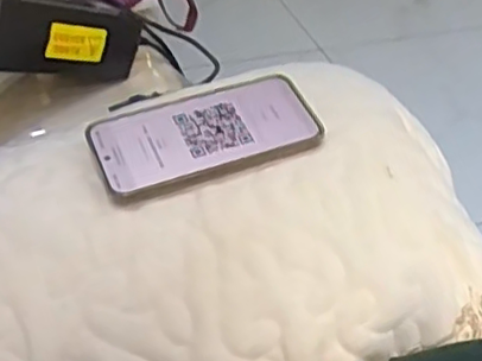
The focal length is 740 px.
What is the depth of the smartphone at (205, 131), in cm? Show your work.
Opposite edges: (98, 164), (308, 103)
True size parallel to the image plane ~ 14.8 cm
Size in pixels = sqrt((308 - 98)**2 + (164 - 103)**2) = 219 px
Depth = focal length * true size / size in pixels = 740 * 14.8 / 219 = 50.0 cm
